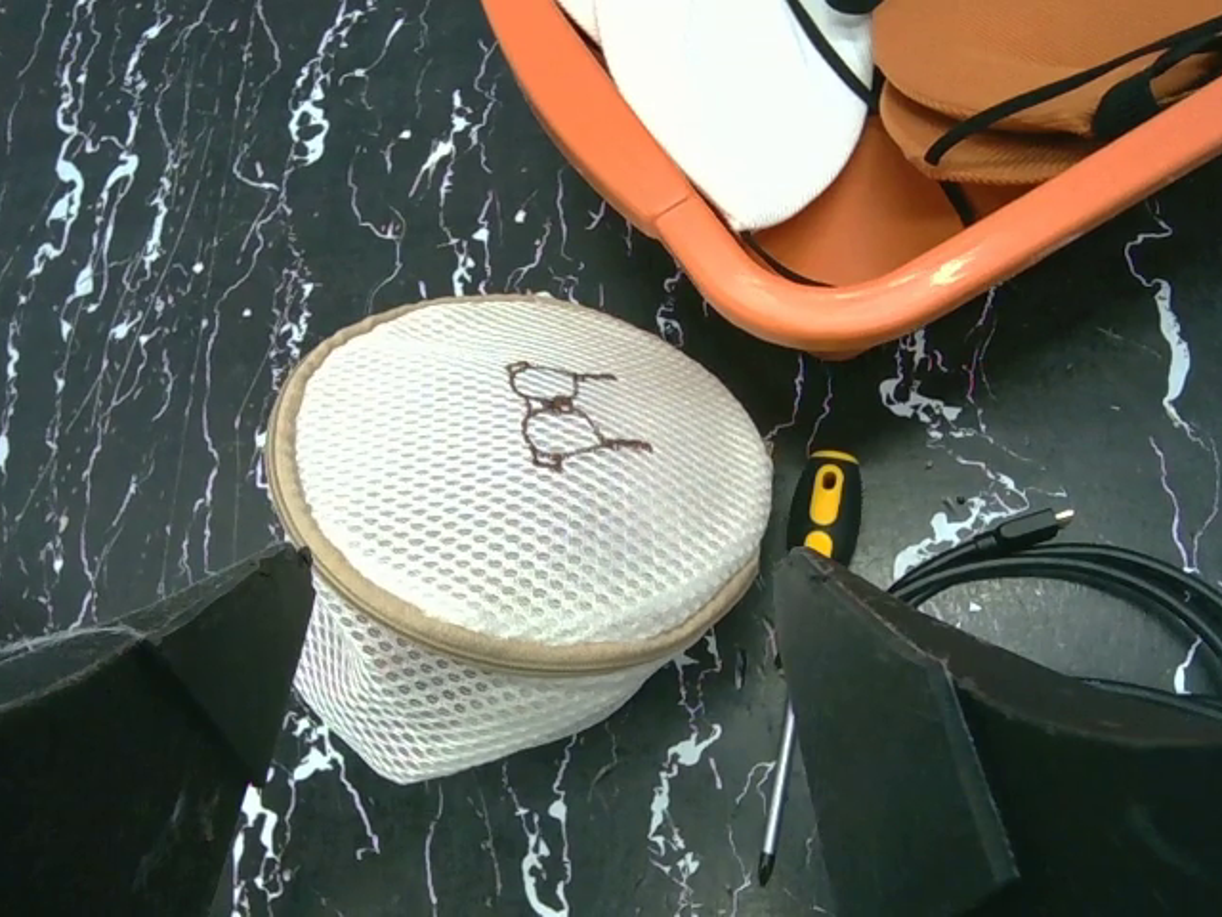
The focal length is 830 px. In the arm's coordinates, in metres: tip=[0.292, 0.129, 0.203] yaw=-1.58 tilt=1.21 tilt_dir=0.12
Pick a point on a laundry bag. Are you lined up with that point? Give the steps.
Laundry bag: at (524, 516)
Going straight down, the gripper lands at: (638, 619)
Gap right in the image ≈ -0.028 m
Gap up in the image ≈ 0.028 m
Image right, in the arm's axes = (cos(yaw), sin(yaw)) = (cos(-1.58), sin(-1.58)) = (-0.009, -1.000)
Image up, in the arm's axes = (-sin(yaw), cos(yaw)) = (1.000, -0.009)
Move = gap right × image right + gap up × image up = -0.028 × (-0.009, -1.000) + 0.028 × (1.000, -0.009) = (0.028, 0.028) m
Goal = tip + move = (0.292, 0.129) + (0.028, 0.028) = (0.320, 0.157) m
Length of the move = √(0.028² + 0.028²) = 0.040 m
Lined up (within 0.02 m)? 0.040 ≥ 0.02, so no
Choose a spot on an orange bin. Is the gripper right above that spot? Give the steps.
Orange bin: at (913, 302)
Going straight down, the gripper lands at: (638, 619)
Gap right in the image ≈ 0.079 m
Gap up in the image ≈ 0.083 m
Image right, in the arm's axes = (cos(yaw), sin(yaw)) = (cos(-1.58), sin(-1.58)) = (-0.009, -1.000)
Image up, in the arm's axes = (-sin(yaw), cos(yaw)) = (1.000, -0.009)
Move = gap right × image right + gap up × image up = 0.079 × (-0.009, -1.000) + 0.083 × (1.000, -0.009) = (0.082, -0.080) m
Goal = tip + move = (0.292, 0.129) + (0.082, -0.080) = (0.374, 0.049) m
Length of the move = √(0.082² + (-0.080)²) = 0.115 m
Lined up (within 0.02 m)? 0.115 ≥ 0.02, so no
